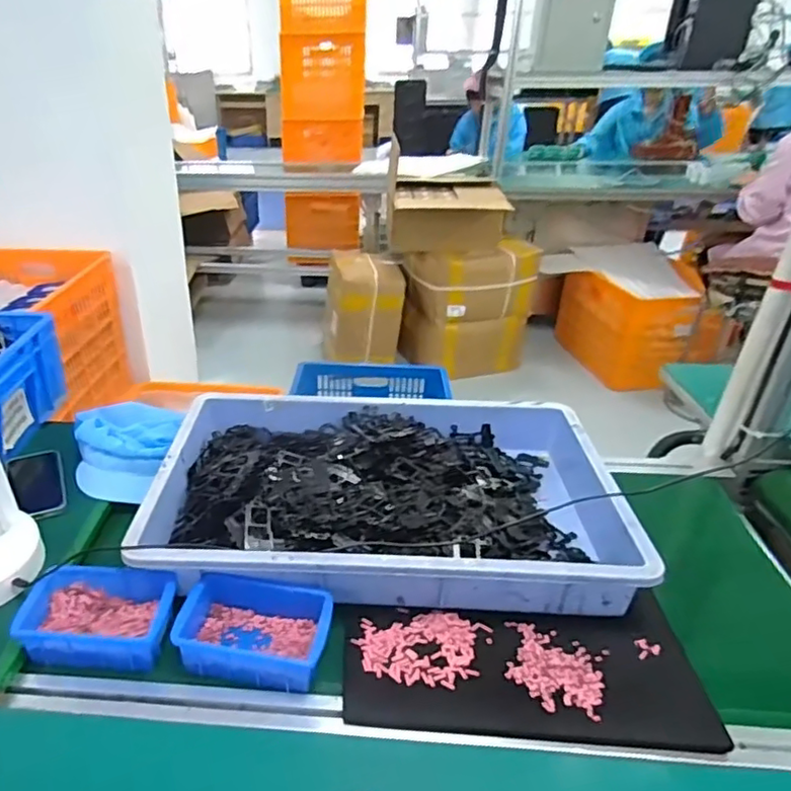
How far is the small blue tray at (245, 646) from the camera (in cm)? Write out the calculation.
Endpoints: (175, 619), (326, 645)
True size ≈ 16.0 cm
Size in pixels = sqrt((326 - 175)^2 + (645 - 619)^2) = 153 px
Focal length ≈ 610 px
Depth = focal length * true size / size in pixels = 610 * 16.0 / 153 = 63.8 cm
